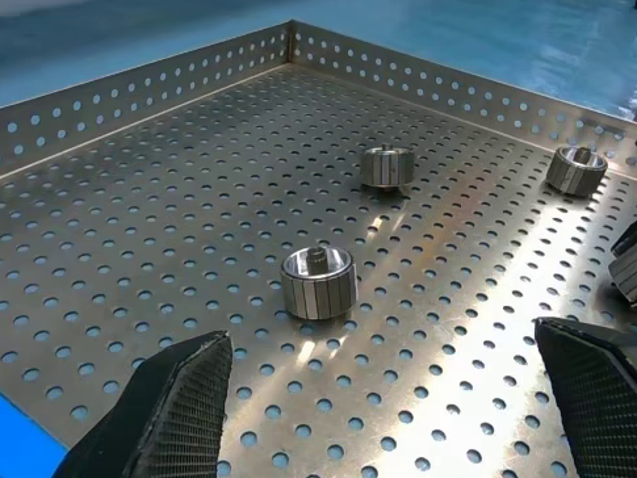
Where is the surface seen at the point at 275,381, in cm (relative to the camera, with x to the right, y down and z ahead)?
(-2.0, 6.5, 23.4)

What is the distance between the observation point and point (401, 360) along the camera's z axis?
248 mm

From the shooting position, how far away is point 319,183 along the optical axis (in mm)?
376

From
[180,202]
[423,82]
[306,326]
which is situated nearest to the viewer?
[306,326]

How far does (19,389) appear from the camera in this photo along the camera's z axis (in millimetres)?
223

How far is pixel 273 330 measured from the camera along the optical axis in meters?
0.261

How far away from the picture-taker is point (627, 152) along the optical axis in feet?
1.354

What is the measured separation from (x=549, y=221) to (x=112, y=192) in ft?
0.978

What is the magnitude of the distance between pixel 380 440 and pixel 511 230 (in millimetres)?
193

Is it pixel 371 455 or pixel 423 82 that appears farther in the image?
pixel 423 82

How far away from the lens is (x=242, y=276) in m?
0.293

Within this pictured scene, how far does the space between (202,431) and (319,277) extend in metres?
0.165

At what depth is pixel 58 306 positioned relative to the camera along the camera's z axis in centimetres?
26.4

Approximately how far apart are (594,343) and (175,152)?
0.355 metres

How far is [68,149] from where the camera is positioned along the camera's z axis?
382 millimetres

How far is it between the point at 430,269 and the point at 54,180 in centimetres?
25.2

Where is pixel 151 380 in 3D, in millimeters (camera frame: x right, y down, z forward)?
(-26, 22, 79)

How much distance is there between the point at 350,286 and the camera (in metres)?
0.259

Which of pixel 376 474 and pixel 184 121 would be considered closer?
pixel 376 474

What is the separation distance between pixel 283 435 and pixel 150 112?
316 millimetres

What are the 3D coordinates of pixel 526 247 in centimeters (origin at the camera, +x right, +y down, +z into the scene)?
(13.5, 0.6, 33.2)

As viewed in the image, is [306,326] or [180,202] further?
[180,202]

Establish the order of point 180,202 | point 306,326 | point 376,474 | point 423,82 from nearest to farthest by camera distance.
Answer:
point 376,474, point 306,326, point 180,202, point 423,82
